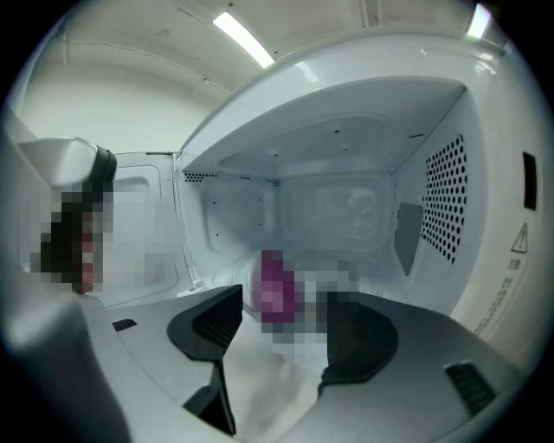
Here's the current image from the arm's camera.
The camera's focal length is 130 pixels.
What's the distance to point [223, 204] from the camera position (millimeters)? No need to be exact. about 264 mm
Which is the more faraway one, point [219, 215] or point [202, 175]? point [219, 215]
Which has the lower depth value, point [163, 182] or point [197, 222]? point [163, 182]
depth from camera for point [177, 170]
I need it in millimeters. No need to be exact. about 166 mm
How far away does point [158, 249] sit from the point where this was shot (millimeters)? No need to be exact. about 164 mm
